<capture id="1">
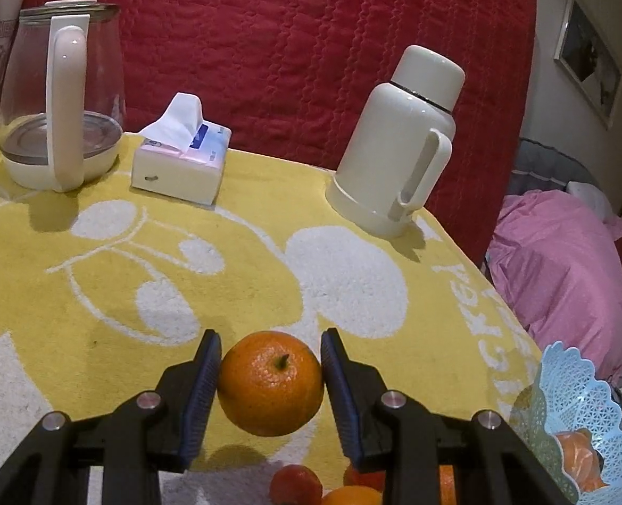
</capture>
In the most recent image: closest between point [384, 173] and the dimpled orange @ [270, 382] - The dimpled orange @ [270, 382]
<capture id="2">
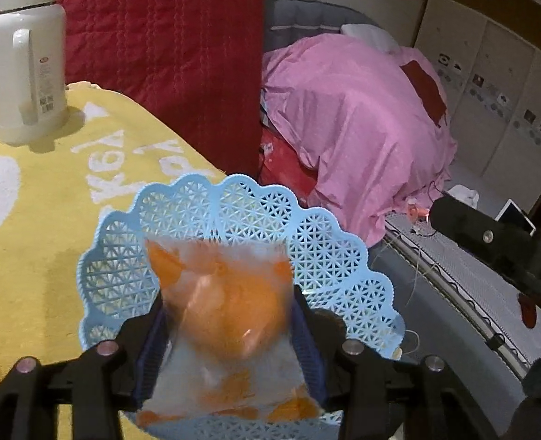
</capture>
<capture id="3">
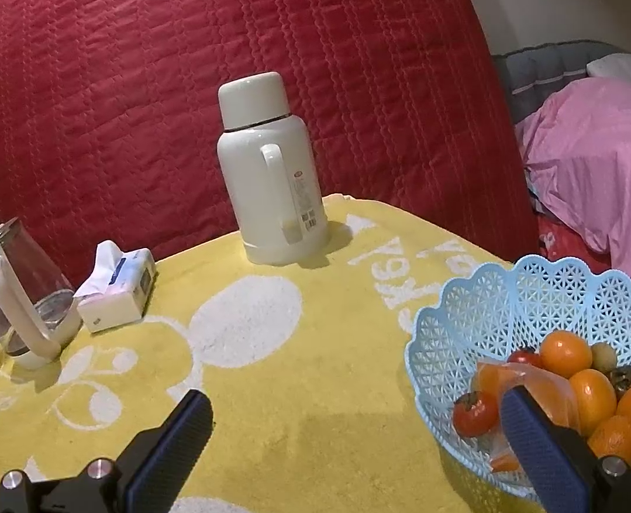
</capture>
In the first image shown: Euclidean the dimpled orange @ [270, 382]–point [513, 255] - 141 cm
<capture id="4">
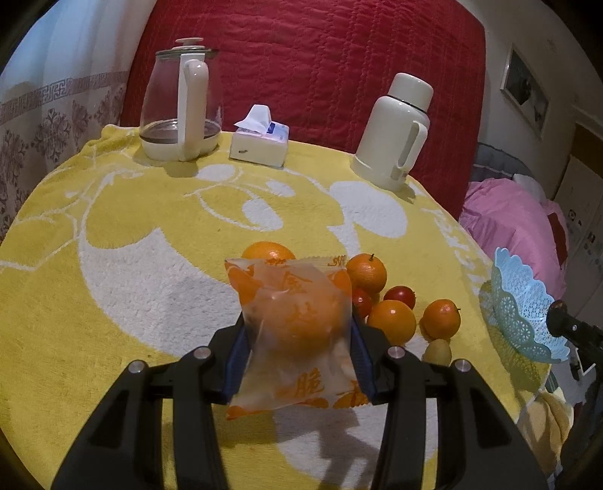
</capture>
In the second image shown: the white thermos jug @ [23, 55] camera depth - 18 cm
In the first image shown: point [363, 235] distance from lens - 40 cm
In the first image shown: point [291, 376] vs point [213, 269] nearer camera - Point [291, 376]
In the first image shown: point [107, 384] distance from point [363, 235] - 33 cm
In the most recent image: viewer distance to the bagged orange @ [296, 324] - 9 cm
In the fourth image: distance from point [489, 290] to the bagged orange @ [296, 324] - 36 cm
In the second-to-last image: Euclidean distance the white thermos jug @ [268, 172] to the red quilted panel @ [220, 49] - 72 cm
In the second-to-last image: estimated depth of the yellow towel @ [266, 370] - 31 cm
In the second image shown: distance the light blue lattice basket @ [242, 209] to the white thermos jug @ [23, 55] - 30 cm
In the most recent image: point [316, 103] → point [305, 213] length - 73 cm
